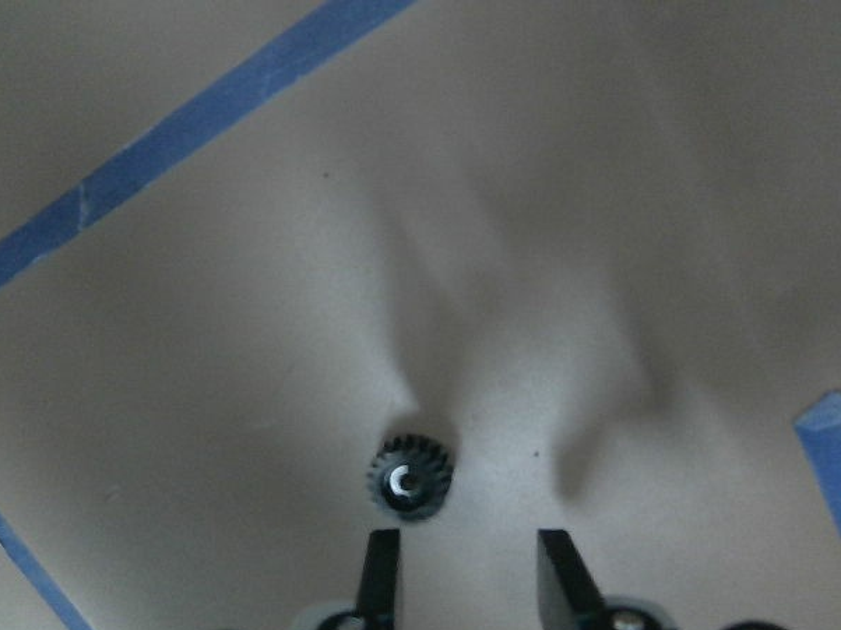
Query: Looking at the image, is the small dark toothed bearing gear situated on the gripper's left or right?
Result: Left
